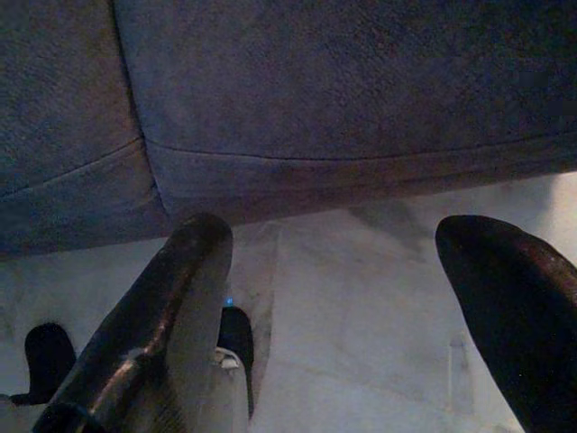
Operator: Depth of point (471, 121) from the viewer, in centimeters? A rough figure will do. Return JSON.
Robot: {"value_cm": 25}
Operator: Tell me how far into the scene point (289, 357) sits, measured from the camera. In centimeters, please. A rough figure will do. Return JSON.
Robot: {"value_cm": 63}
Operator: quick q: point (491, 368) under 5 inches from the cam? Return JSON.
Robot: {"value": true}
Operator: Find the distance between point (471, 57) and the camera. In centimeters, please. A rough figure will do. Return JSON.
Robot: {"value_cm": 23}
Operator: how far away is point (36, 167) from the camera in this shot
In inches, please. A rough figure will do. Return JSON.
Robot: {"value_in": 10}
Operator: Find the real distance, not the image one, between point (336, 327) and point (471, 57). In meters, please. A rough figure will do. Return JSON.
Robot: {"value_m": 0.50}
